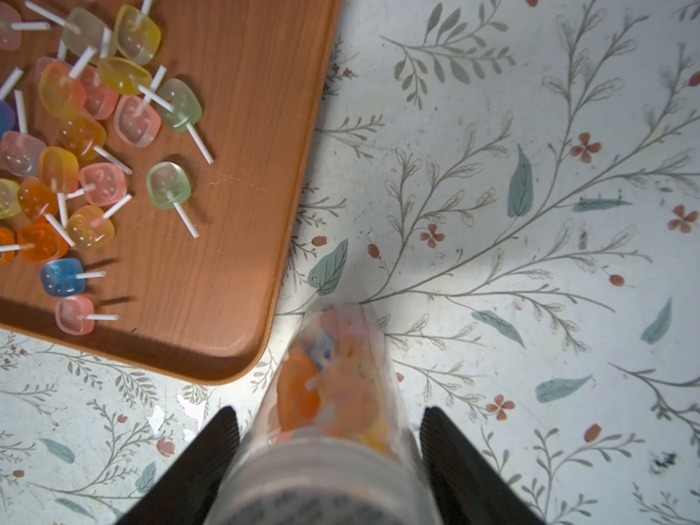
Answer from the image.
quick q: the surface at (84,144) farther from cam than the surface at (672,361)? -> No.
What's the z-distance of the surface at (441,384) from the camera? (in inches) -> 7.0 inches.
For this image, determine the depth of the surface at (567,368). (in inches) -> 6.9 inches.
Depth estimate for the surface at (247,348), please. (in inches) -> 6.7 inches.
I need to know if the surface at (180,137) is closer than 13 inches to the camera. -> Yes.
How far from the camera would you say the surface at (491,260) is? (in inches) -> 6.6 inches.
